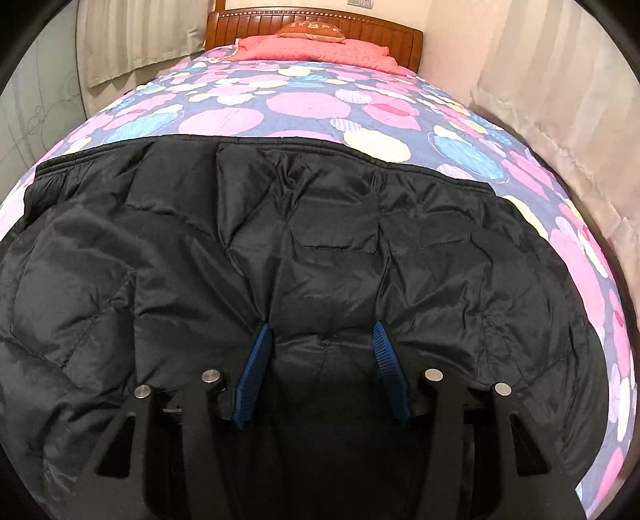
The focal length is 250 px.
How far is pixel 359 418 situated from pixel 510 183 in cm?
43.6

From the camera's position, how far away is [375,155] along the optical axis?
283 millimetres

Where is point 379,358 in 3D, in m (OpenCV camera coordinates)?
(0.025, 0.039, 0.102)

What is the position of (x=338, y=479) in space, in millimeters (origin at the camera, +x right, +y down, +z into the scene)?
(6, 85, 72)

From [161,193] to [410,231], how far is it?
17.6cm

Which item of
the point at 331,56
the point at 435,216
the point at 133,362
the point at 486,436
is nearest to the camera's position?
the point at 486,436

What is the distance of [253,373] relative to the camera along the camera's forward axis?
81mm

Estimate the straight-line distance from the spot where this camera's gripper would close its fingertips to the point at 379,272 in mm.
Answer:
45

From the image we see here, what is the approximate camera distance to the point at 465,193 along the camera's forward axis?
18.4cm

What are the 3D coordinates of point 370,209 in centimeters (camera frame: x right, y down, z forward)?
(3.1, -3.9, 16.1)

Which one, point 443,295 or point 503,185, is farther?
point 503,185

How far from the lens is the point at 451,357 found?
11.1 cm

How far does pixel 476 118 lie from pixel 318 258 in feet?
2.979

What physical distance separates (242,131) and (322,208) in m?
0.223

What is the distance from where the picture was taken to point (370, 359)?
11.0cm

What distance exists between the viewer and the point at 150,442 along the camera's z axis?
4.1cm

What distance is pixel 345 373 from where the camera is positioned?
0.105 m

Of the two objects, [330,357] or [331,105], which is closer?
[330,357]

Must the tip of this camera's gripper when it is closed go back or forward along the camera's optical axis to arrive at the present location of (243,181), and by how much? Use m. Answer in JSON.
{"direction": "forward", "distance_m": 0.028}

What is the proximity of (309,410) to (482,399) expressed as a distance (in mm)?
69

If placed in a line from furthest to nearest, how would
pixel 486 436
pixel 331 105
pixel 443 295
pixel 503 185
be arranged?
pixel 331 105, pixel 503 185, pixel 443 295, pixel 486 436

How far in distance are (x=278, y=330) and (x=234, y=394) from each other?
0.051 m

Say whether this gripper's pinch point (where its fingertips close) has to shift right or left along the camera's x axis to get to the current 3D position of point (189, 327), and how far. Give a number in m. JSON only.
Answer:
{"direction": "left", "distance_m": 0.067}

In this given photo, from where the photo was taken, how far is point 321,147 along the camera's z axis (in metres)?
0.190

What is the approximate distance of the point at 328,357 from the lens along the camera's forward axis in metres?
0.110

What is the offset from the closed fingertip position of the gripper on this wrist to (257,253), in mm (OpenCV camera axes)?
(-38, -45, 3)

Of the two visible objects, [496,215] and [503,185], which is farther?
[503,185]
